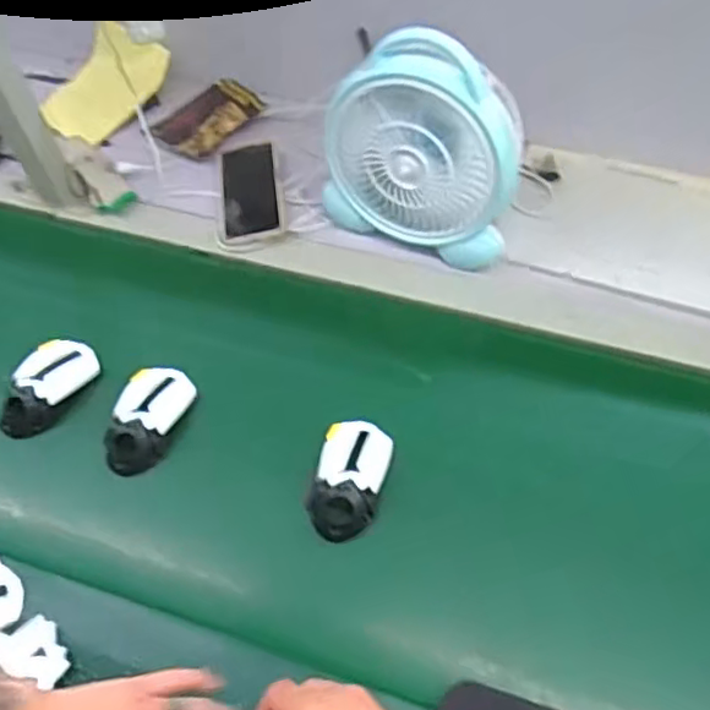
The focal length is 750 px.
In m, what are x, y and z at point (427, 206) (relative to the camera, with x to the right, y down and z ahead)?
(0.081, -0.164, 0.829)

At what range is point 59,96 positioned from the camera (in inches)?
41.65

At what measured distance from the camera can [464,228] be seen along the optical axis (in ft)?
2.745

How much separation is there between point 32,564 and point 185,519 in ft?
0.494

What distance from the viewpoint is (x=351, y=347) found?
808 mm

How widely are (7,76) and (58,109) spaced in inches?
10.02

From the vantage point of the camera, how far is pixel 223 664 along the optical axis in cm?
70.3

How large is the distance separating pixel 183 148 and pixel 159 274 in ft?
0.804

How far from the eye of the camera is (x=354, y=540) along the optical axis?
752 mm

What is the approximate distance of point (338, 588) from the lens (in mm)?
739

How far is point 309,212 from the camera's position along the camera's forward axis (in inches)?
36.93

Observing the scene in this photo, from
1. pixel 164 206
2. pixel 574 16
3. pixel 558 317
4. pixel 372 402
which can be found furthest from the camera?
pixel 574 16

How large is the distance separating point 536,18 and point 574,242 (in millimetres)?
932

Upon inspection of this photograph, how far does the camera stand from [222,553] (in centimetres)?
74.5

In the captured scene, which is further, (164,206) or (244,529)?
(164,206)

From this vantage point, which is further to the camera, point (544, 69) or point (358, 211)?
point (544, 69)

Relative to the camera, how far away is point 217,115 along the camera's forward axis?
1.032 m

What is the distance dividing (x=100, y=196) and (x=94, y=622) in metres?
0.542

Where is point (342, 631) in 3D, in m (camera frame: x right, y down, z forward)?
(-0.012, 0.268, 0.728)

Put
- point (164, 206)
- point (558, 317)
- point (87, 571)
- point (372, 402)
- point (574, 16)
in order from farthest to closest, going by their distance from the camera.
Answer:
point (574, 16) → point (164, 206) → point (558, 317) → point (372, 402) → point (87, 571)

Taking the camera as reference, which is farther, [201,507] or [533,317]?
[533,317]

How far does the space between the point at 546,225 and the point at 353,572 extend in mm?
501

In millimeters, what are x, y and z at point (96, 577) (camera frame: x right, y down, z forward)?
(-252, 216, 729)
